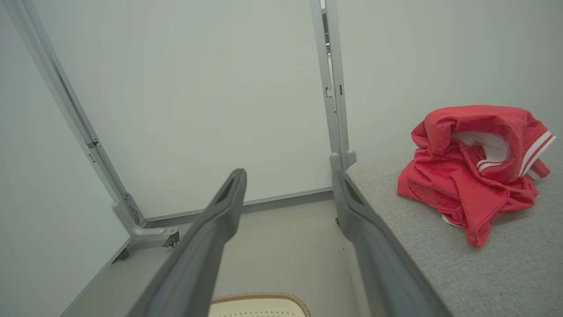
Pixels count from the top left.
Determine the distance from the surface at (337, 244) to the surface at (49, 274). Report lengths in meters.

0.899 meters.

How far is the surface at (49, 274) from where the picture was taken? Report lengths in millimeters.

597 millimeters.

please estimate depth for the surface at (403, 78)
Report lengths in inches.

30.4 inches.

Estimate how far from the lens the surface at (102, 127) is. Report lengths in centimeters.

87.5 centimeters.

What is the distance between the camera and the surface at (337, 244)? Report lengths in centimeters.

75.2 centimeters.

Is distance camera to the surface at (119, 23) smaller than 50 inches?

Yes.

